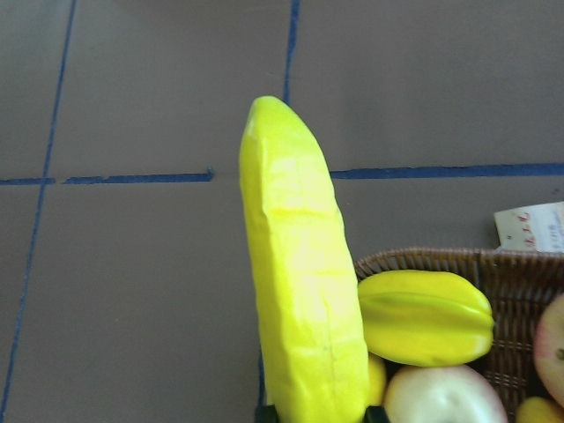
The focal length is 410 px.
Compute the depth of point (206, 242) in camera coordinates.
45.9 centimeters
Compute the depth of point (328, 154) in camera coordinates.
41.1 centimeters
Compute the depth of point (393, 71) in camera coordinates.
39.6 centimeters
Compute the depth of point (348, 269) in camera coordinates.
14.0 centimeters
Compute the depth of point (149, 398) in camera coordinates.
45.8 centimeters
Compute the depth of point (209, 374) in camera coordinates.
42.9 centimeters
